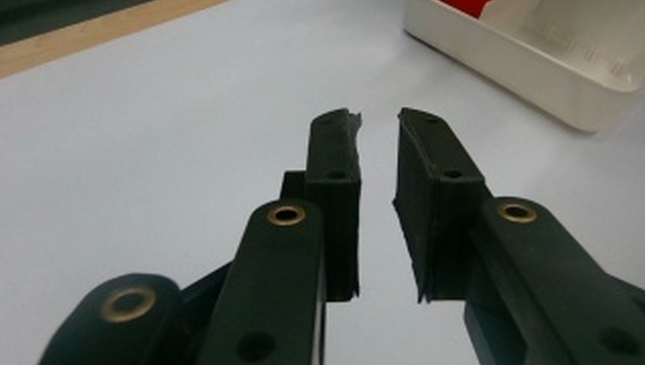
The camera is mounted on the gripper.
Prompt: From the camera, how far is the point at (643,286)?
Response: 261 mm.

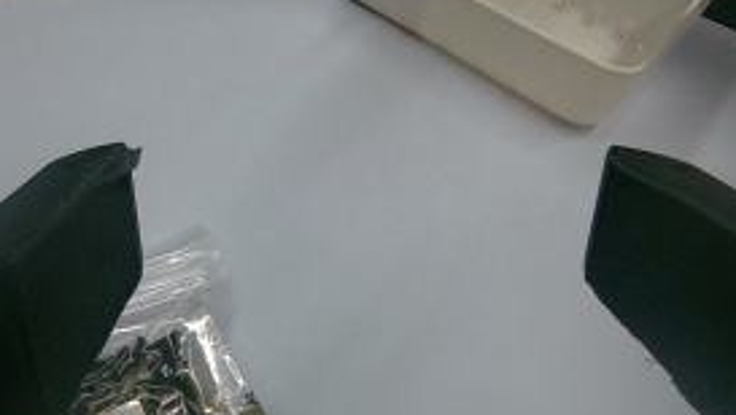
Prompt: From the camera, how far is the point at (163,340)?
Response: 228 mm.

